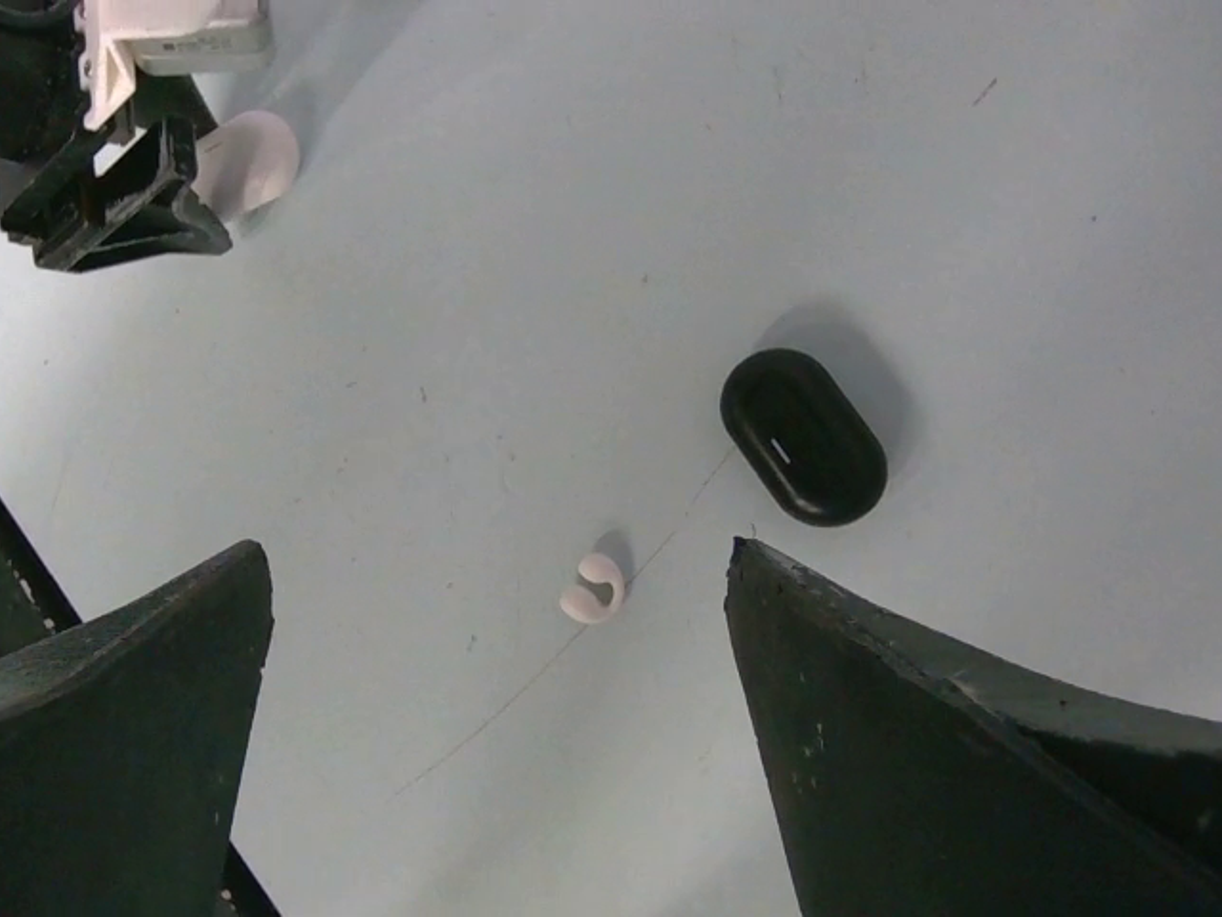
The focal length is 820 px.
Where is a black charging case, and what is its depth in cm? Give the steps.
Pixel: (804, 436)
Opposite edges: (745, 358), (861, 517)
Apparent size = sqrt((861 - 745)^2 + (517 - 358)^2) = 197 px
Real size: about 6.7 cm
Depth = focal length * real size / apparent size = 820 * 6.7 / 197 = 27.9 cm
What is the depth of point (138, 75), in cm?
26.0
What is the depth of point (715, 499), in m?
0.31
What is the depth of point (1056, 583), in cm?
27.1
